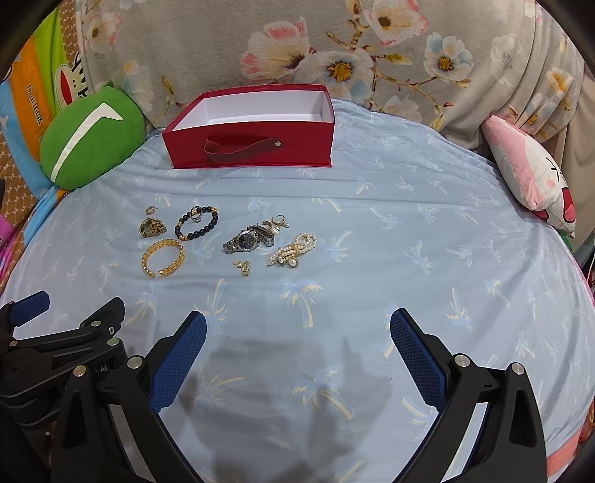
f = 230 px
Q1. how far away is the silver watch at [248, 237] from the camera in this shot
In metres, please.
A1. 0.262 m.

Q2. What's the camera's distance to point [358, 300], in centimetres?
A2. 22.4 cm.

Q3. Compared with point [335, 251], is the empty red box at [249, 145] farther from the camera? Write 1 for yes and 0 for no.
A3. 1

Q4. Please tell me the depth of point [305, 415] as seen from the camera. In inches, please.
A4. 5.9 in.

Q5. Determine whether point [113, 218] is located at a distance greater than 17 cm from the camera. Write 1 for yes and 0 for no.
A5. 1

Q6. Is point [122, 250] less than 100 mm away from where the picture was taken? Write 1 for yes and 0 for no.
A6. 0

